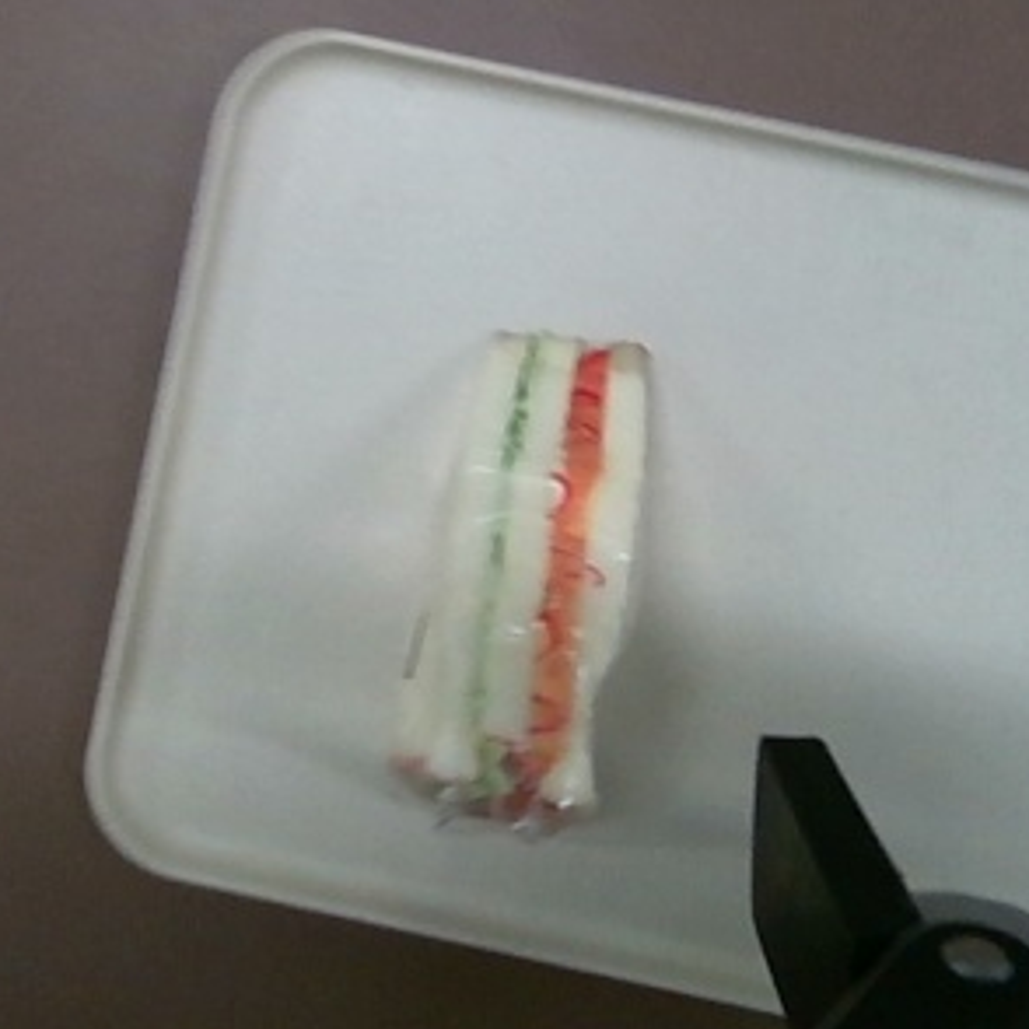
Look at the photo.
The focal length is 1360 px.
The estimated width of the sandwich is 5.4 cm.
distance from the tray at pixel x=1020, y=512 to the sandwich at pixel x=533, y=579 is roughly 15.8 cm
